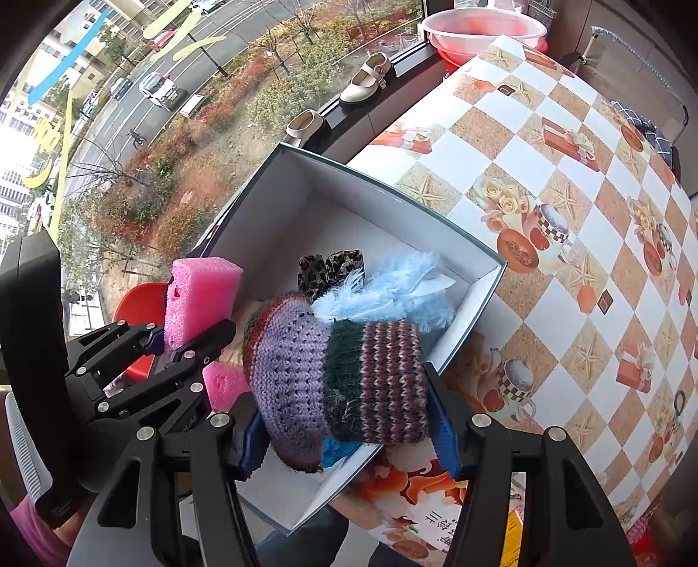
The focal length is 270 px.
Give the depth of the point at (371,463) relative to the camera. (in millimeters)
approximately 191mm
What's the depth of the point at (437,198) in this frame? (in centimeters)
approximately 26.5cm
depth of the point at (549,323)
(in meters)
approximately 0.225m
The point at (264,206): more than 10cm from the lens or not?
yes
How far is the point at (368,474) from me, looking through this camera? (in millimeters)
approximately 190mm
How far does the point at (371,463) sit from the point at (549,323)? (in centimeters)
approximately 22.3cm
